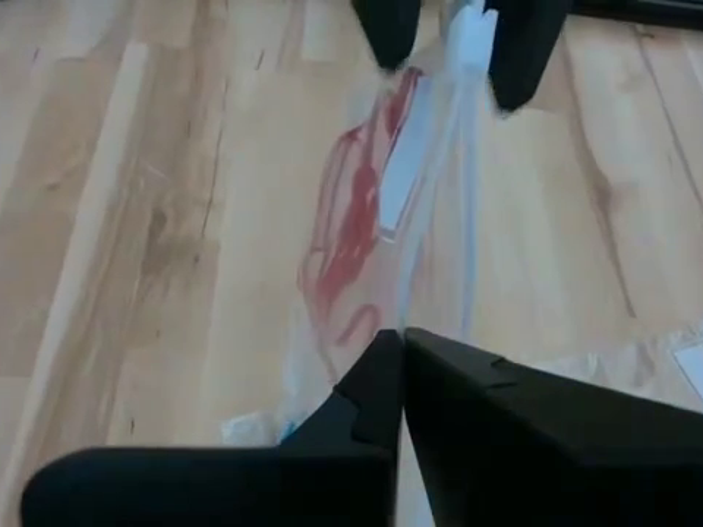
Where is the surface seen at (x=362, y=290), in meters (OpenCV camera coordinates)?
(0.007, 0.017, 0.292)

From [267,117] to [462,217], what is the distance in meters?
0.154

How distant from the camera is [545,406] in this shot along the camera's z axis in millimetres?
62

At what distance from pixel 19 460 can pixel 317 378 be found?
15.0cm

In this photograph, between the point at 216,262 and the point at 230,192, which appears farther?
the point at 230,192

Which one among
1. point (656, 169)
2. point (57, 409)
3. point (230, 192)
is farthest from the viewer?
point (656, 169)

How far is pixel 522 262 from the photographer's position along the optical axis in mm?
316

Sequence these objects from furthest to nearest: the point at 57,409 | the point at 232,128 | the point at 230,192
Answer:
the point at 232,128, the point at 230,192, the point at 57,409

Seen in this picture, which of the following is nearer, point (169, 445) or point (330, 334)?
point (169, 445)

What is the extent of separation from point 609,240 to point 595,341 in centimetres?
8.0

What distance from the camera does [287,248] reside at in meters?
0.297

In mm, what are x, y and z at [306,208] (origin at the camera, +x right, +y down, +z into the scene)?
(-29, -36, 312)

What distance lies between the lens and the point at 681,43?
1.455ft

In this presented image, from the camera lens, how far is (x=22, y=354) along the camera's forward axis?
0.250 m

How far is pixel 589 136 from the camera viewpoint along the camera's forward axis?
374 millimetres

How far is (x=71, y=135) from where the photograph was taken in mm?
312

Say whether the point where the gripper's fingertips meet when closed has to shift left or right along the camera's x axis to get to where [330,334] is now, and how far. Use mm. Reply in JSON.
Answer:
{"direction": "left", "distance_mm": 23}

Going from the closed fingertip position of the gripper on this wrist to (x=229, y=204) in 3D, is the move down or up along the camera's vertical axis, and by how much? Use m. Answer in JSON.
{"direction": "up", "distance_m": 0.057}

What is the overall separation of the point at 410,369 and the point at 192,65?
1.101 feet

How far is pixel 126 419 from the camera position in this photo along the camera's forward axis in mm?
243

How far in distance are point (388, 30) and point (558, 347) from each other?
0.779 ft

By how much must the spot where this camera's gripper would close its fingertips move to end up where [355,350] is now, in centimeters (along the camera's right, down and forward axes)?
(-0.9, 3.1, 16.6)

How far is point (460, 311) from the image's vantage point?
11.58 inches

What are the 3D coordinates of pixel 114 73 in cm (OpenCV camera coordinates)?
(-16.9, -13.5, 33.8)

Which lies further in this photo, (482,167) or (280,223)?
(482,167)

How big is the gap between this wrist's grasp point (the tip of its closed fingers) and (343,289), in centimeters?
18.2
